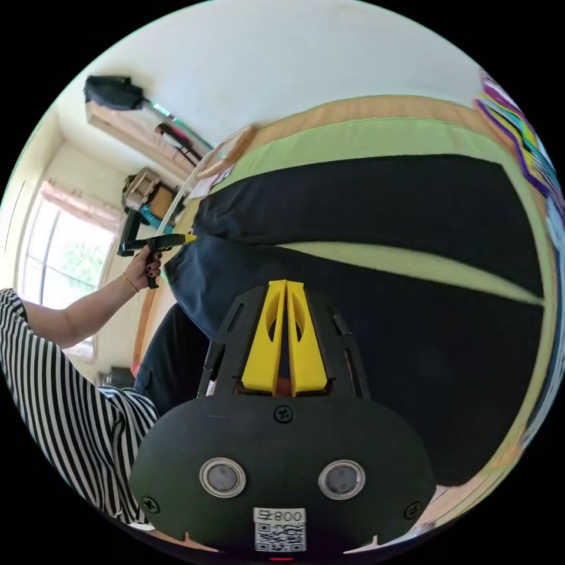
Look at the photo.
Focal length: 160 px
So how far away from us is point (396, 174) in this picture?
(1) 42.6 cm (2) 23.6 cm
2
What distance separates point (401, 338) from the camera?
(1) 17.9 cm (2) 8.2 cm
1
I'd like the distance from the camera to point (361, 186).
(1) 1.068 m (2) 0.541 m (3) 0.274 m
3
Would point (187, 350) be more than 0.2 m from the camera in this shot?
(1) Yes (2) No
1
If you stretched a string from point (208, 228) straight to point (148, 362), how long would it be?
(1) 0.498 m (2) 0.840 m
1
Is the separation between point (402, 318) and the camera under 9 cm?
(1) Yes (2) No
2
